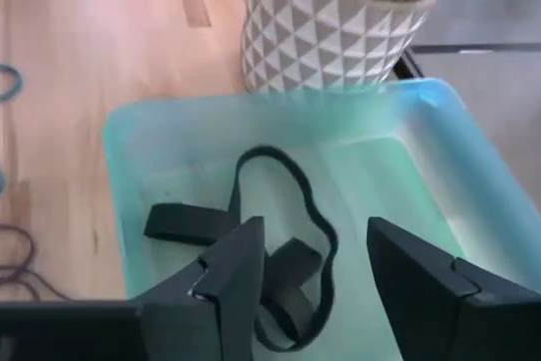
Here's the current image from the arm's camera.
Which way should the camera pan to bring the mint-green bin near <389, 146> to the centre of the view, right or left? right
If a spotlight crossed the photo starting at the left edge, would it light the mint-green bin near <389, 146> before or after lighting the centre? after
